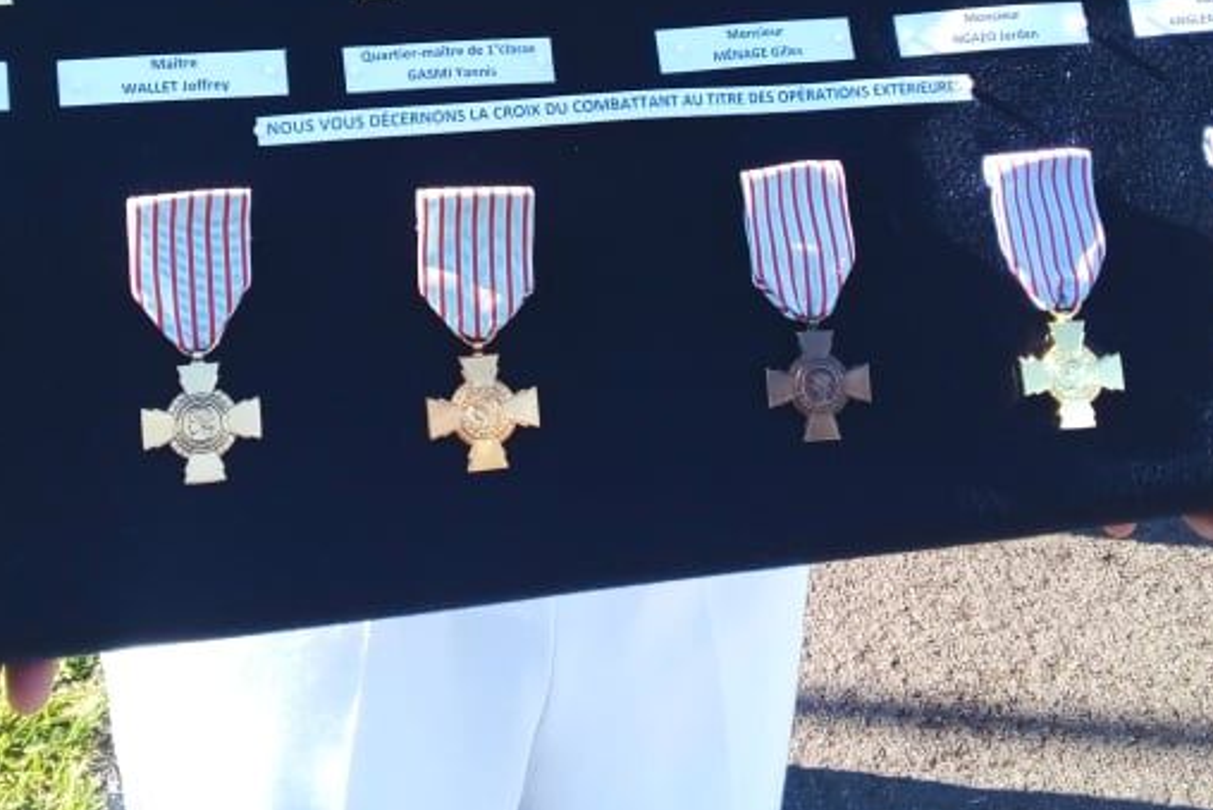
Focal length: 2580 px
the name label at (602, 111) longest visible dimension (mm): 209
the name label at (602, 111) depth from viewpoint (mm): 759
